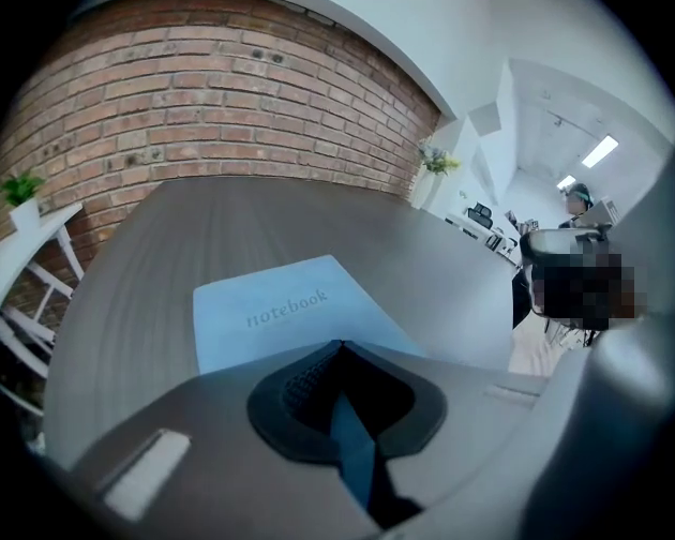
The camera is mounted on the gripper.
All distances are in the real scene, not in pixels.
how far between the spot at [316, 240] and the spot at [441, 210]
Tell me briefly.

They're about 1318 millimeters apart.

The spot at [343, 227] — depth? Tell me briefly.

Estimated at 309 millimeters.

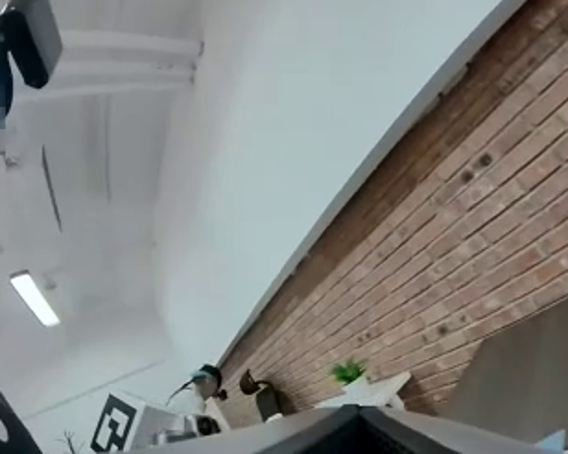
how far between the spot at [299, 314] and the spot at [356, 96]
Tell me briefly.

They're about 1037 millimeters apart.

The spot at [200, 56] — depth? Tell me briefly.

Estimated at 1571 millimeters.

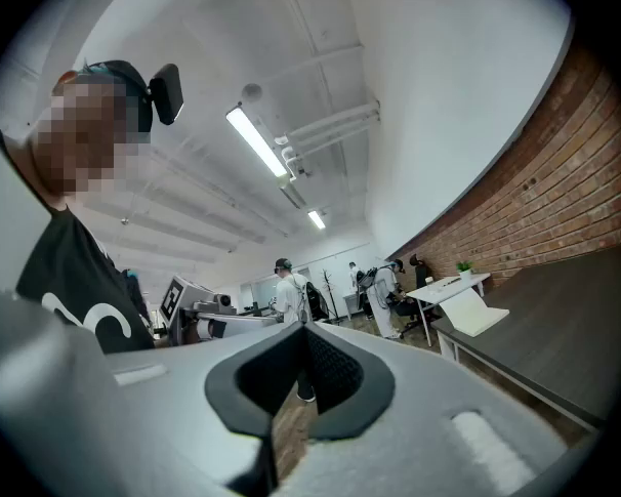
how far between the spot at [440, 200] and the spot at [234, 208]
Tell me briefly.

They're about 3752 millimeters apart.

The spot at [440, 200] — depth? Tell me briefly.

Estimated at 1119 millimeters.

